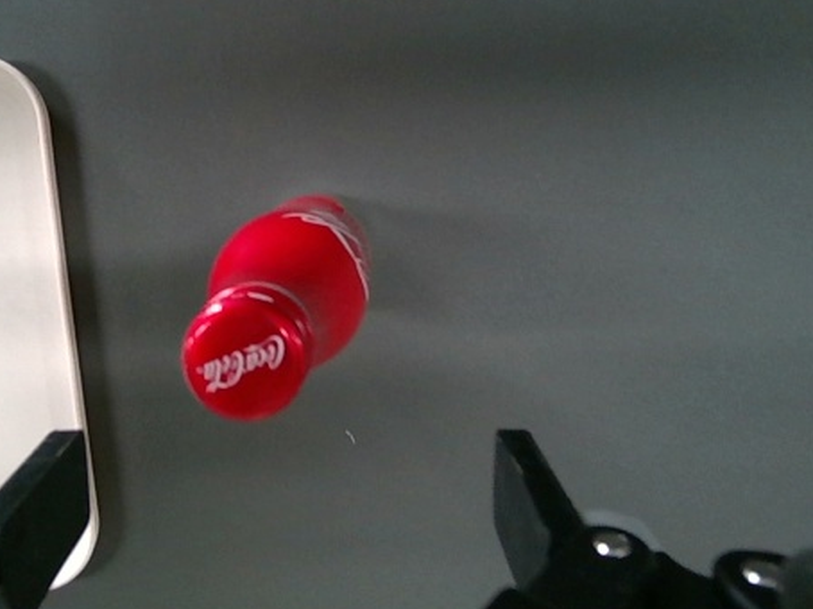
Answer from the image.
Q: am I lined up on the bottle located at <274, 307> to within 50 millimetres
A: Yes
